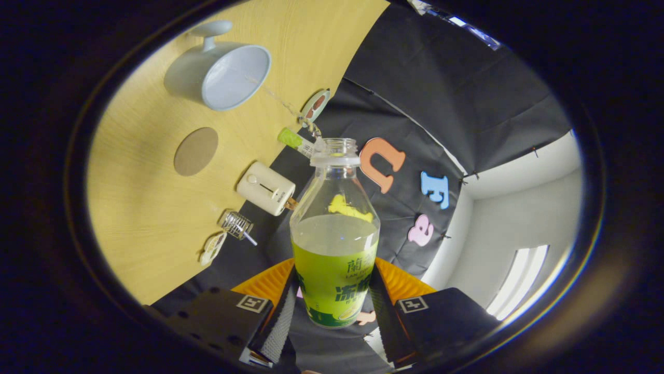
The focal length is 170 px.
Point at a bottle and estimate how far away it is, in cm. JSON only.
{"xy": [335, 234], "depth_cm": 9.2}
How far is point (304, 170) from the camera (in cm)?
81.0
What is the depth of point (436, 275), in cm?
117.8
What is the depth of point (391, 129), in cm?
100.6
